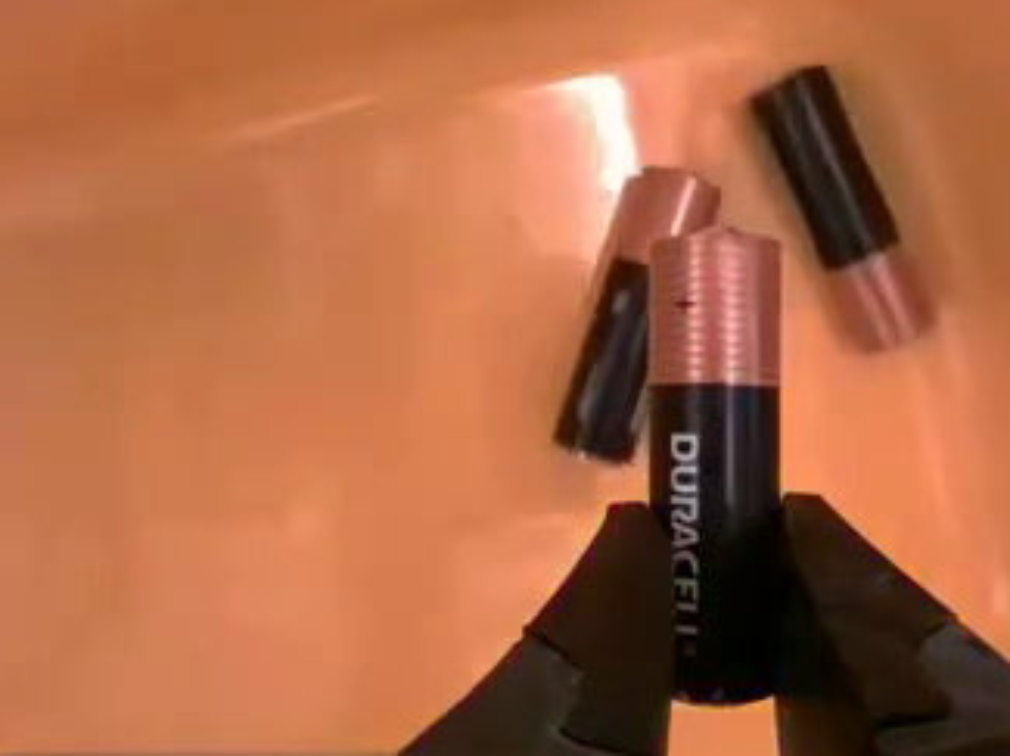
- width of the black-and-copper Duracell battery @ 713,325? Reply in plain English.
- roughly 1.2 cm
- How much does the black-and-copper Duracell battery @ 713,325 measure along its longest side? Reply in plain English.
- It's about 4.6 cm long.
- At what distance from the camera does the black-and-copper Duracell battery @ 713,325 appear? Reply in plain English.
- The camera is 10.0 cm from the black-and-copper Duracell battery @ 713,325.
